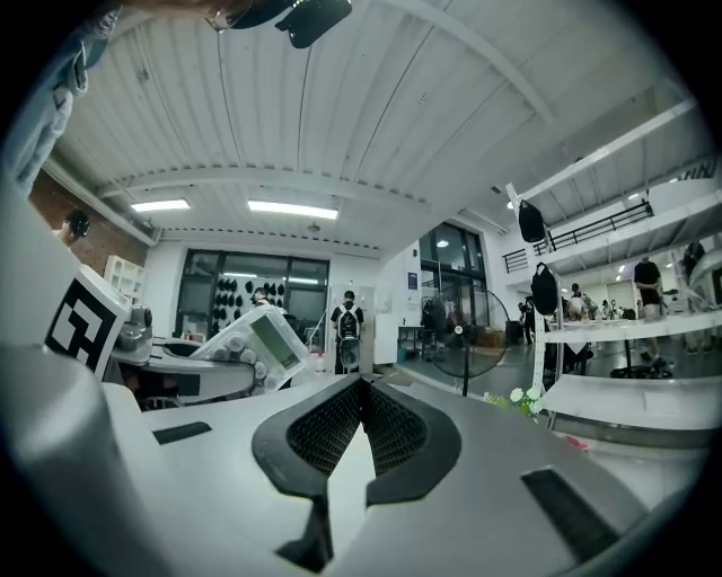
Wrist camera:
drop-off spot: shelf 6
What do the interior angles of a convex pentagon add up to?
The interior angles of a convex pentagon add up to 540 degrees.
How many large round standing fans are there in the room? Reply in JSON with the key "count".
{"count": 1}
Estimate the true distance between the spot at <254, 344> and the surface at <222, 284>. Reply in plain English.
I'd say 4.25m.
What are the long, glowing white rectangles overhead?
Ceiling lights
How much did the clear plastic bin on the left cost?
I can't tell from the photo what the bin cost.
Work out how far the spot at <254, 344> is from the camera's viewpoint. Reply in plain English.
0.16m, roughly.
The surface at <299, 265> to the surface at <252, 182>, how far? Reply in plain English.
They're about 2.24m apart.
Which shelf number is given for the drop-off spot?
Shelf 6
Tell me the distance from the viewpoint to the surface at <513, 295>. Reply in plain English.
Its depth is about 5.75m.
